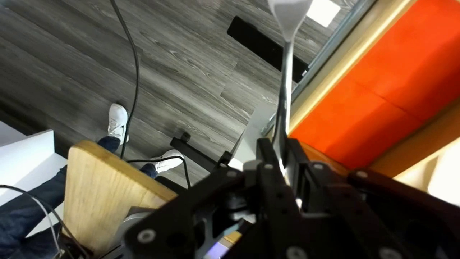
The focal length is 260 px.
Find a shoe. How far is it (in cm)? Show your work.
Position in the image: (117, 112)
Endpoints: (115, 137), (119, 104)
Span in pixels = sqrt((119 - 115)^2 + (137 - 104)^2) = 33 px
Physical span ≈ 21.1 cm
Distance from the camera = focal length * physical span / span in pixels = 260 * 21.1 / 33 = 166.2 cm
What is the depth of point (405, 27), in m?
0.290
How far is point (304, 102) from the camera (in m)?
0.313
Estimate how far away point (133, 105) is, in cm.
155.8
